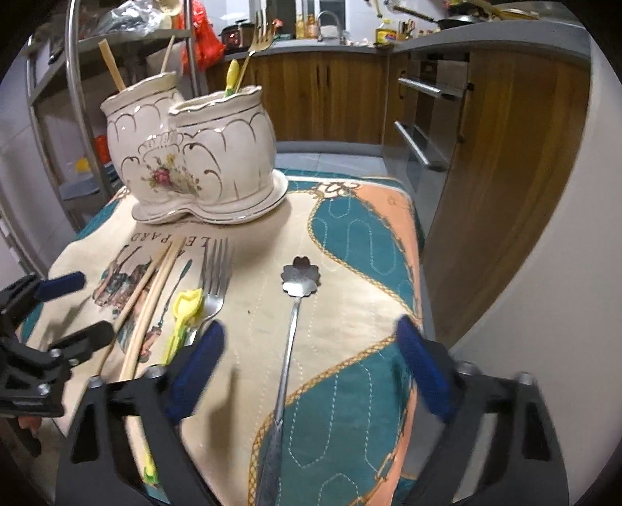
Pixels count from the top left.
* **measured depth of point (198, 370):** 0.076 metres
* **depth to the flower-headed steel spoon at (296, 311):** 0.152 metres
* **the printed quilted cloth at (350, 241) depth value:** 0.196 metres
